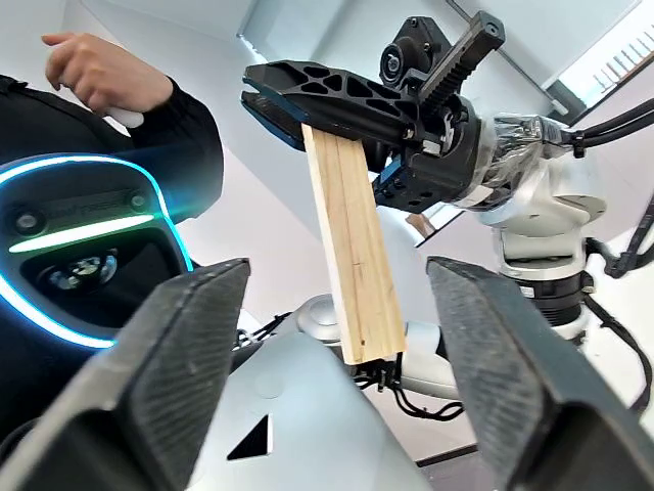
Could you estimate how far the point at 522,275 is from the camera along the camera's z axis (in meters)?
0.238

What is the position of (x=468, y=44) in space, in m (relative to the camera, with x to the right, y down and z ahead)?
(0.058, -0.091, 0.136)

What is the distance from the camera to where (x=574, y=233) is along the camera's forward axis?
21.8 cm

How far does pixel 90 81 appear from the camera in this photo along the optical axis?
1.190 feet

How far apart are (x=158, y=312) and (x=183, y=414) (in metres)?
0.022

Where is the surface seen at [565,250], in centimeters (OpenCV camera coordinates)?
(16.7, -0.2, 22.5)

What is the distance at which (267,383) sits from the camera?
0.228 meters

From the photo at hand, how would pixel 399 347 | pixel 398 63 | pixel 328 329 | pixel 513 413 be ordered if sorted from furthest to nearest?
pixel 328 329 → pixel 398 63 → pixel 399 347 → pixel 513 413

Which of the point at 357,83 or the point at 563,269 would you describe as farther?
the point at 563,269

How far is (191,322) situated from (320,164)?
0.336 ft

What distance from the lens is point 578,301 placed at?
9.60 inches

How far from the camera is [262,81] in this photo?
0.144 meters

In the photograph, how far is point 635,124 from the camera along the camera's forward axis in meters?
0.172

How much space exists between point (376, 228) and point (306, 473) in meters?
0.156

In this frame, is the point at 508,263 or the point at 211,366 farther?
the point at 508,263

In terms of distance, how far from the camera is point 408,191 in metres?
0.186

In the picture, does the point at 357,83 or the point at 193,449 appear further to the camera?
the point at 357,83

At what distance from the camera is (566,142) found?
18.3cm

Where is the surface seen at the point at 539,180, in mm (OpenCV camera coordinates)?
(125, -44, 191)

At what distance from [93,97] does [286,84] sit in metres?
0.363

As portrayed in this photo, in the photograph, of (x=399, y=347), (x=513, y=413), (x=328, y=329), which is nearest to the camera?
(x=513, y=413)

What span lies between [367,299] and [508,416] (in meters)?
0.087

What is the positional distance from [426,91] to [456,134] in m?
0.028
